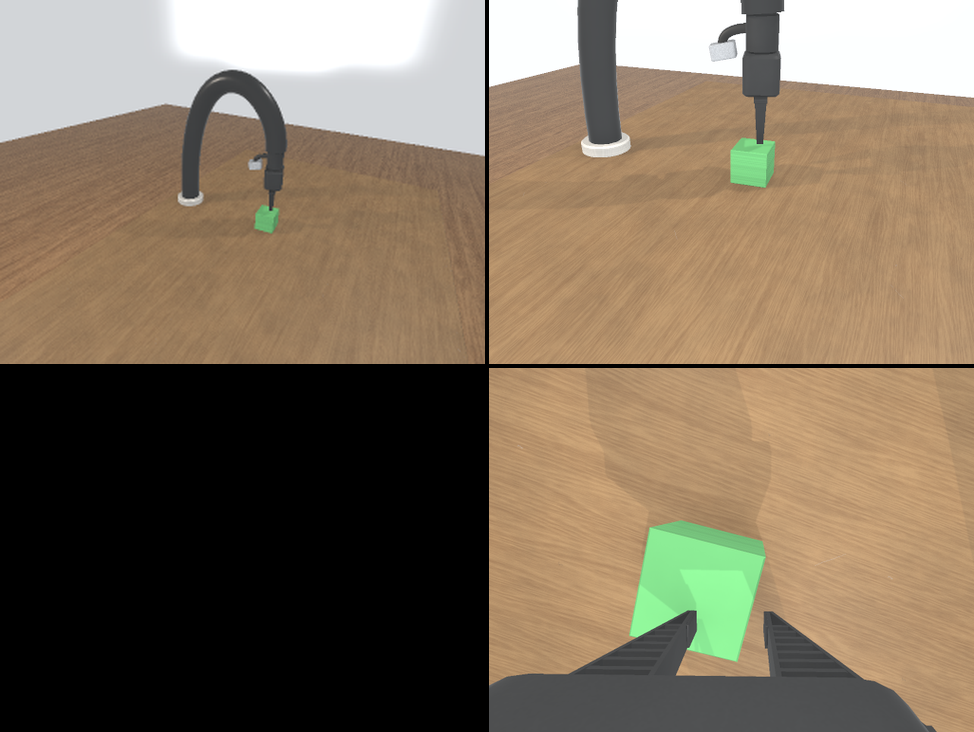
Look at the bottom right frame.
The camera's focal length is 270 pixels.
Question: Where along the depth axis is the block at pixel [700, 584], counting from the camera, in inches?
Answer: The estimated depth of the block at pixel [700, 584] from the camera is 5.2 in.

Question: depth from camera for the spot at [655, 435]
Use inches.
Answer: From the viewpoint of this photo, the spot at [655, 435] is 7.0 in away.

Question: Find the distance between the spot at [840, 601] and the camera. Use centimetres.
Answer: The camera is separated from the spot at [840, 601] by 18.5 cm.

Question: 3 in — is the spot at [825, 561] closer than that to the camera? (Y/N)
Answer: N

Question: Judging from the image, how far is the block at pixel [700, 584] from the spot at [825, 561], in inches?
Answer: distance from the block at pixel [700, 584] to the spot at [825, 561] is roughly 3.7 in

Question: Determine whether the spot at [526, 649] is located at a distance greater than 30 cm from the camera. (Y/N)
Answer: N

